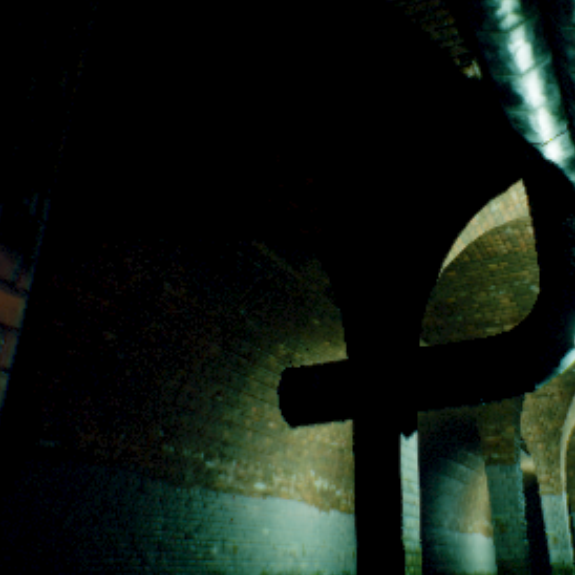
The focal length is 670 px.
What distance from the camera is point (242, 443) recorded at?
12699 millimetres

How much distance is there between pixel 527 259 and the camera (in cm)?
915

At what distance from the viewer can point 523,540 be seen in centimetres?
959

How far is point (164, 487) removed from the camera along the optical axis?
10897mm

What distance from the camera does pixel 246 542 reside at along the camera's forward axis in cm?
1254

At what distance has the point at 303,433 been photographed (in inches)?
567

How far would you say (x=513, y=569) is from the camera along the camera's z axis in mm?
9472

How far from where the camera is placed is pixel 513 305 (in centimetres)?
980

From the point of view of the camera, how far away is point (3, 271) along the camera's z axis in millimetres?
1681
